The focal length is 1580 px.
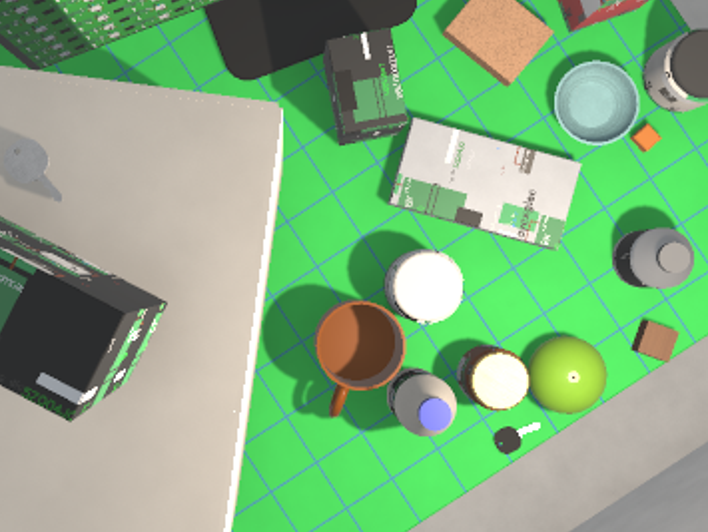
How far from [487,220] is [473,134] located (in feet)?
0.301

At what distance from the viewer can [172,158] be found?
100.3cm

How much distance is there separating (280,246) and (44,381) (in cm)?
99.1

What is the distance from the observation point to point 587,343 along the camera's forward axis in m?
1.673

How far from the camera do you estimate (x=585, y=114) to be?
1721mm

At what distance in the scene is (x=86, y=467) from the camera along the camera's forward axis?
1000 millimetres

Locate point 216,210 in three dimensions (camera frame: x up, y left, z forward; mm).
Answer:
(36, 88, 1004)

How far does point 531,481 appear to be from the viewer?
2.478m

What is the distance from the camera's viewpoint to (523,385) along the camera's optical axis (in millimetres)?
1608

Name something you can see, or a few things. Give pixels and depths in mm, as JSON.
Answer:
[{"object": "key", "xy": [28, 164], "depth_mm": 996}, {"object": "box", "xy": [497, 32], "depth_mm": 1684}, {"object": "bottle", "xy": [421, 401], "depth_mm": 1509}, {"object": "mug", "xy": [357, 347], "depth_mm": 1709}]

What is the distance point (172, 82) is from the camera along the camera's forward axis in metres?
1.705

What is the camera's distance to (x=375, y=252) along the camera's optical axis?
5.624 feet

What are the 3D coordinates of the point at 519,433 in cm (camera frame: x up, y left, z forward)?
(-17.9, -17.6, 171.7)
